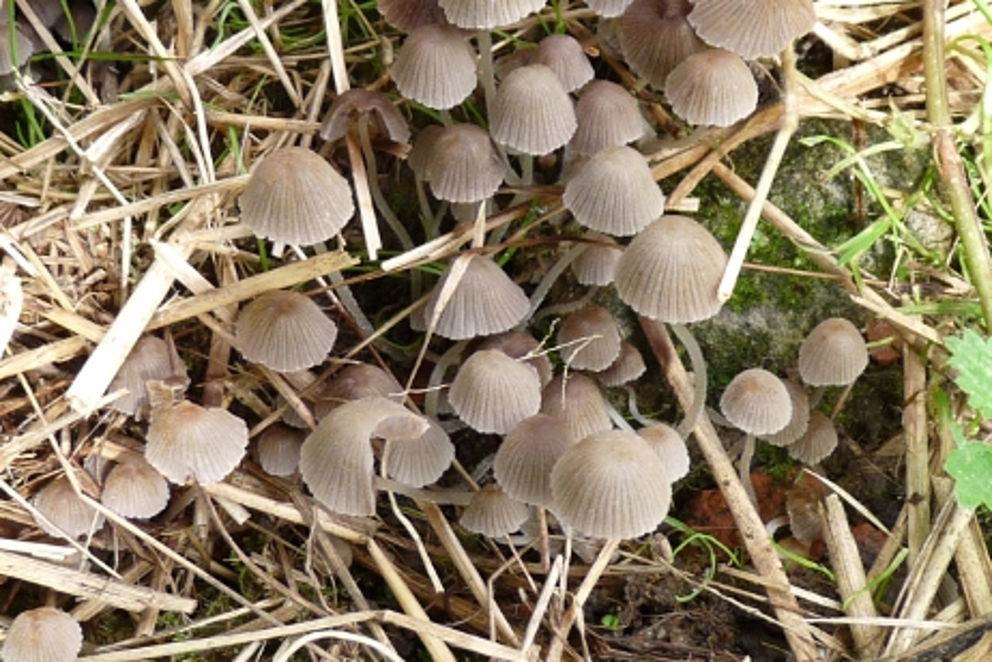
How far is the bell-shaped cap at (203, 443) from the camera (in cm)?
31.5
